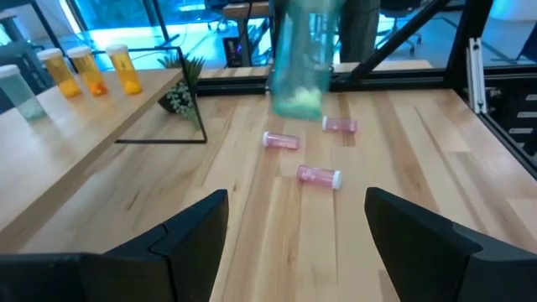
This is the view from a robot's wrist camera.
Which way must you shift to be aligned with the bottle seen at (116, 50): left or right? Use a full sentence.
Horizontally, the bottle seen at (116, 50) is offset from the gripper to the left.
In this picture, the white ribbed cap seen at (79, 51) is left of the gripper or right? Use a full sentence.
Measured against the claw, the white ribbed cap seen at (79, 51) lies left.
Where along the depth axis is the bottle seen at (116, 50), counting from the camera? Use a full sentence.
Seen from the camera, the bottle seen at (116, 50) lies at a depth of 33.4 cm.
how far ahead of the gripper tips is the white ribbed cap seen at (79, 51) along its axis
Use a full sentence.
In the gripper's forward direction, the gap from the tips to the white ribbed cap seen at (79, 51) measures 26.8 cm.
